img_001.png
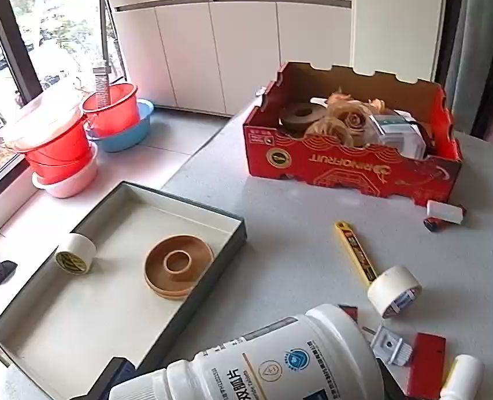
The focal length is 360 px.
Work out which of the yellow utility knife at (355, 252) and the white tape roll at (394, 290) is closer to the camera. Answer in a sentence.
Of the two, the yellow utility knife at (355, 252) and the white tape roll at (394, 290), the one nearest the camera is the white tape roll.

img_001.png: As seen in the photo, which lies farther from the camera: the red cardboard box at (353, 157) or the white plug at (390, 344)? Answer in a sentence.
Of the red cardboard box at (353, 157) and the white plug at (390, 344), the more distant from the viewpoint is the red cardboard box.

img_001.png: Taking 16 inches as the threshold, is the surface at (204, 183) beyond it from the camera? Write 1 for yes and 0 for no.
1

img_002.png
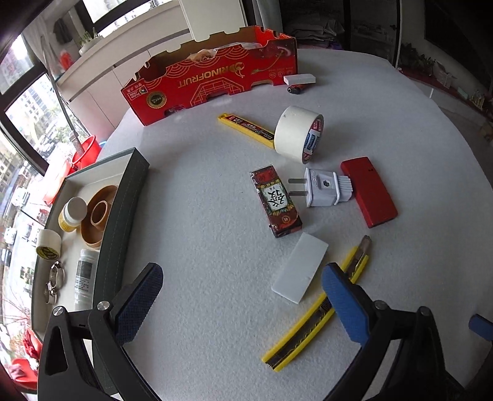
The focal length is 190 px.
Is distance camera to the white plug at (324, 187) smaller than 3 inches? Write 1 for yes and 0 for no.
0

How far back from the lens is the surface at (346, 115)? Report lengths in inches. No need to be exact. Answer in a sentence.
The picture puts the surface at (346, 115) at a depth of 8 inches.

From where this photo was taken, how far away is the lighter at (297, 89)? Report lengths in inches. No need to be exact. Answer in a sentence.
From the lens, the lighter at (297, 89) is about 9 inches away.

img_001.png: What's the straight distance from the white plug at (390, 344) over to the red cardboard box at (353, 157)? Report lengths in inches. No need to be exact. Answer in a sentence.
The vector from the white plug at (390, 344) to the red cardboard box at (353, 157) has a length of 9 inches.

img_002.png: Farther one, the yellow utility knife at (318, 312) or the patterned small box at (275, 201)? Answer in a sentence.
Comparing the patterned small box at (275, 201) and the yellow utility knife at (318, 312), the more distant object is the patterned small box.

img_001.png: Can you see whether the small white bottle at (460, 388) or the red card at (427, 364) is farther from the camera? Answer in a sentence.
For the small white bottle at (460, 388) versus the red card at (427, 364), the deeper object is the red card.

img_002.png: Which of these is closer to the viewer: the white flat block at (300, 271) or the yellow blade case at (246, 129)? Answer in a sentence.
Between the yellow blade case at (246, 129) and the white flat block at (300, 271), the nearer to the camera turns out to be the white flat block.

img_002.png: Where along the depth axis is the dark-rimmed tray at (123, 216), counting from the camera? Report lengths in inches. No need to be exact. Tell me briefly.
The dark-rimmed tray at (123, 216) sits 7 inches from the camera.

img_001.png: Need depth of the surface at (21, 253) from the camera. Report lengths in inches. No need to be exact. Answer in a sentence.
As far as I can tell, the surface at (21, 253) is 48 inches from the camera.

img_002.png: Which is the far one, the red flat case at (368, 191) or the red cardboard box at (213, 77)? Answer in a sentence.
Of the pair the red flat case at (368, 191) and the red cardboard box at (213, 77), the one farther out is the red cardboard box.

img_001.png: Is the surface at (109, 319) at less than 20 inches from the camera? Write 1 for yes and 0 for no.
1

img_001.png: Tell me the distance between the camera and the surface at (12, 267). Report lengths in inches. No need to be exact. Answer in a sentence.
As far as I can tell, the surface at (12, 267) is 35 inches from the camera.

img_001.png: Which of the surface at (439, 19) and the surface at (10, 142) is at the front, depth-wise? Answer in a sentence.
Comparing how far the surface at (439, 19) and the surface at (10, 142) are from the camera, the nearer is the surface at (439, 19).

